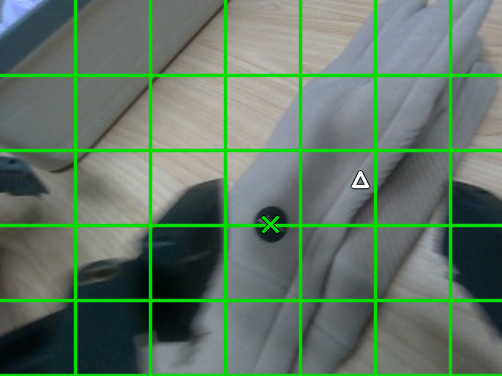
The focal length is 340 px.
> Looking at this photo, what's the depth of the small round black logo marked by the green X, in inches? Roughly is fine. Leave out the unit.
6
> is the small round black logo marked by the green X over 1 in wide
nope
